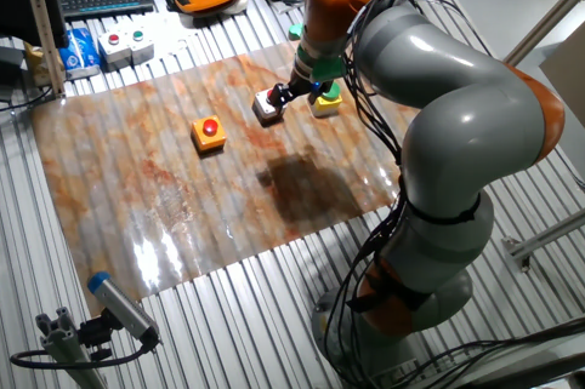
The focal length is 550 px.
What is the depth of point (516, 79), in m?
0.75
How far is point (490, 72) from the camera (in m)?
0.77
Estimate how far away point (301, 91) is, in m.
1.25
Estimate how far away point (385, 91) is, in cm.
86.7
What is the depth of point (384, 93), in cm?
87.6
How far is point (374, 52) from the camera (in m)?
0.86
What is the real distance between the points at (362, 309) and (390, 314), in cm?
5.3
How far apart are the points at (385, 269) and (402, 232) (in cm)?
7.7
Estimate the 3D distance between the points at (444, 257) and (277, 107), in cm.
56.8
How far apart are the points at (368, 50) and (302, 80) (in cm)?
32.9
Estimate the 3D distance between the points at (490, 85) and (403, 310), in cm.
40.6
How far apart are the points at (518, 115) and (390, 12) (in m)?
0.27
